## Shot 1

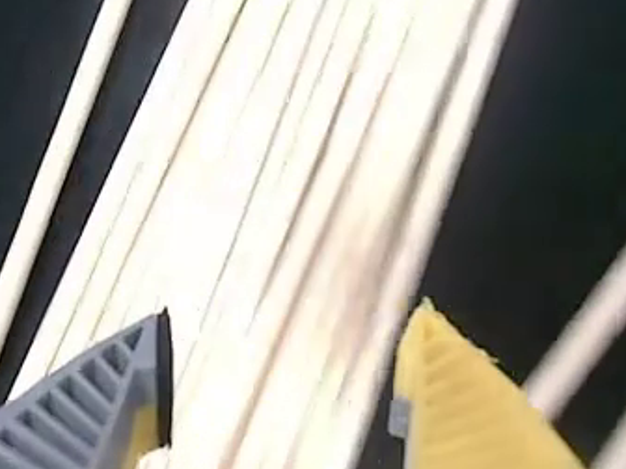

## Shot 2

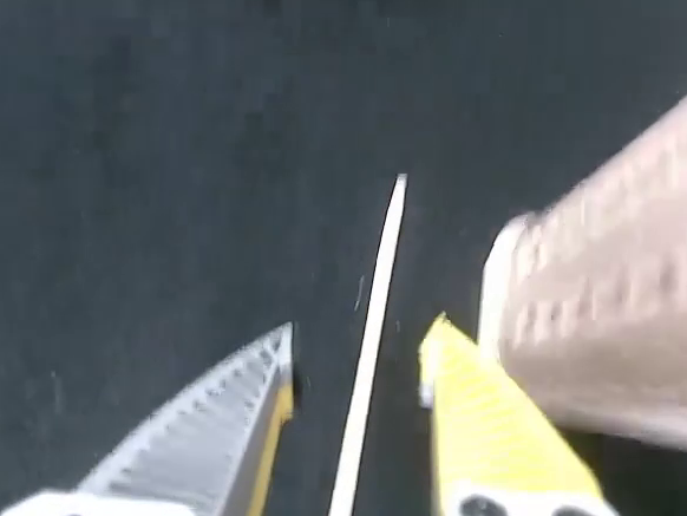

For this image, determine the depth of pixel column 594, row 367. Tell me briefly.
Somewhere near 14.4 centimetres.
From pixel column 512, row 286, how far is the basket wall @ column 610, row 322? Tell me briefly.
They're about 6.2 centimetres apart.
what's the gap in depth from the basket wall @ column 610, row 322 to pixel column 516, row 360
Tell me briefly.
Pixel column 516, row 360 is farther by 4.9 centimetres.
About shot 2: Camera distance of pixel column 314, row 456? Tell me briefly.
The camera is 18.7 centimetres from pixel column 314, row 456.
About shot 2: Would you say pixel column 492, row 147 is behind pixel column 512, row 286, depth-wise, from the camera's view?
yes
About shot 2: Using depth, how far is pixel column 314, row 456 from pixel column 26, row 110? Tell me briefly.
Somewhere around 17.5 centimetres.
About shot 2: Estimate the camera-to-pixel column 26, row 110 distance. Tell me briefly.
The depth is 21.2 centimetres.
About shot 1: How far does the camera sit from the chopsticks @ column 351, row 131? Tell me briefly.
Maybe 17.9 centimetres.
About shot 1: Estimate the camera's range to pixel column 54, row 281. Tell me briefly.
Somewhere near 17.8 centimetres.
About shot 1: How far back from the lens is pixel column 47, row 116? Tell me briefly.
Looks like 17.8 centimetres.
